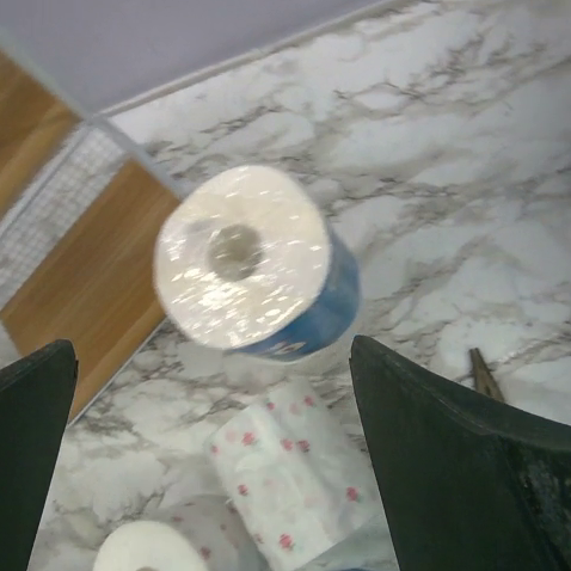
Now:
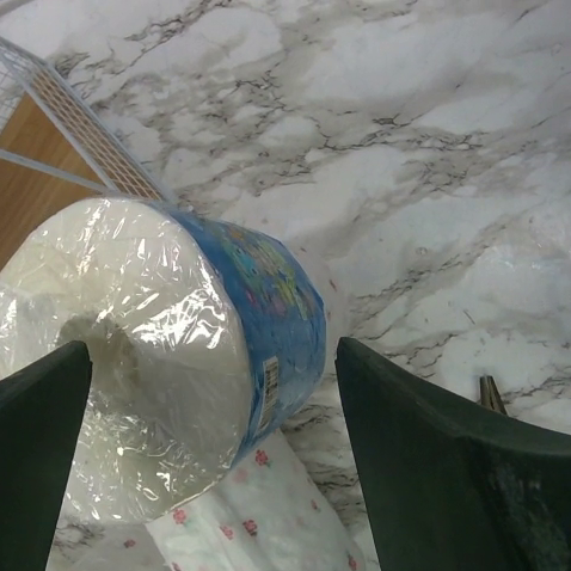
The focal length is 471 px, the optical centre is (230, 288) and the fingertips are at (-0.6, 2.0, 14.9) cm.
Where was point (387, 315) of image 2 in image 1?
[397, 312]
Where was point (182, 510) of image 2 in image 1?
[251, 433]
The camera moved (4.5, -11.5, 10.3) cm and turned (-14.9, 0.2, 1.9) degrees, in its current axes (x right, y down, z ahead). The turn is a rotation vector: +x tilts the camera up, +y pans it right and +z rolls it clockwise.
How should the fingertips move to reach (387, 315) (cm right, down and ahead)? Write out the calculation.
In image 1: (397, 312)
Lens distortion: small
Without the rotation = (397, 312) rotated by (14.9, -0.2, -1.9) degrees = (398, 182)
Shift in y = 182 - 315 = -133 px
Pixels from centre = 182 - 288 = -106 px
Depth = (focal length × move down - pixels from centre × move ahead) / shift = (471 × (-11.5) - (-106) × 10.3) / (-133) = (-5416.5 - (-1091.8)) / (-133) = -4324.7 / (-133) = 32.5 cm
Right of the camera = (x - centre x) × depth / focal length = (387 - 230) × 32.5 / 471 = 10.8 cm
Down from the camera = (y - centre y) × depth / focal length = (315 - 288) × 32.5 / 471 = 1.9 cm
From the fingertips = (right, down, depth) - fingertips = (10.8, 1.9, 32.5) - (-0.6, 2.0, 14.9) = (11.4, -0.1, 17.6) cm
Would the fingertips close on that exact spot? no
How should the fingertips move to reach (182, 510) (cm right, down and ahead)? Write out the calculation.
In image 1: (251, 433)
Lens distortion: small
Without the rotation = (251, 433) rotated by (14.9, -0.2, -1.9) degrees = (251, 305)
Shift in y = 305 - 510 = -205 px
Pixels from centre = 305 - 288 = 17 px
Depth = (focal length × move down - pixels from centre × move ahead) / shift = (471 × (-11.5) - 17 × 10.3) / (-205) = (-5416.5 - 175.1) / (-205) = -5591.6 / (-205) = 27.3 cm
Right of the camera = (x - centre x) × depth / focal length = (182 - 230) × 27.3 / 471 = -2.8 cm
Down from the camera = (y - centre y) × depth / focal length = (510 - 288) × 27.3 / 471 = 12.9 cm
From the fingertips = (right, down, depth) - fingertips = (-2.8, 12.9, 27.3) - (-0.6, 2.0, 14.9) = (-2.2, 10.9, 12.4) cm
Would the fingertips close on that exact spot? no
